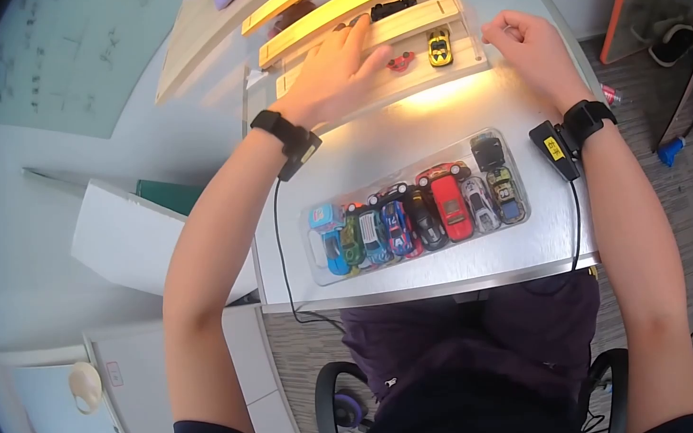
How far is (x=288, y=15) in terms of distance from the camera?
17.89 inches

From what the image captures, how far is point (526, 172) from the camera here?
0.28 meters

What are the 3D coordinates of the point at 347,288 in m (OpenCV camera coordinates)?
(0.000, 0.103, 0.411)

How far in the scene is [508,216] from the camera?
0.910ft

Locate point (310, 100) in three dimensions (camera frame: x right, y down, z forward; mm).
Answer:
(-43, -125, 299)

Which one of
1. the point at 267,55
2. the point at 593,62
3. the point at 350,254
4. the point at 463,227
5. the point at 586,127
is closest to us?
the point at 586,127

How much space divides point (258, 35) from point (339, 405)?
1.39 m

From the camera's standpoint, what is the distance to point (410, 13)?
0.31 m

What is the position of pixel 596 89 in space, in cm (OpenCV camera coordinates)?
(28.7, -16.0, 22.8)

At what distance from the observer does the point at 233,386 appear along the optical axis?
255 millimetres

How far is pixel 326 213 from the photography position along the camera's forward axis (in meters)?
0.35

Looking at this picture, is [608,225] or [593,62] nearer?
[608,225]

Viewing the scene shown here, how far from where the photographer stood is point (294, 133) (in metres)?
0.30

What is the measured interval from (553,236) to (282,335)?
146.7cm

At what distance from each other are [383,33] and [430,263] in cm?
31.1

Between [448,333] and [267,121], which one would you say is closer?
[267,121]

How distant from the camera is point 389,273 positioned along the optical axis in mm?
370

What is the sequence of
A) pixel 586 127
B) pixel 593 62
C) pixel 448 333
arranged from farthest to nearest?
pixel 593 62
pixel 448 333
pixel 586 127

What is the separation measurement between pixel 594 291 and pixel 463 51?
0.40m

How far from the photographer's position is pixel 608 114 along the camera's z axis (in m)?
0.19

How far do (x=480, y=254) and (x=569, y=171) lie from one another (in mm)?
141

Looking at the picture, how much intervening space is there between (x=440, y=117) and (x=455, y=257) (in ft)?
0.60

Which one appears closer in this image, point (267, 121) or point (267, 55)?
point (267, 121)
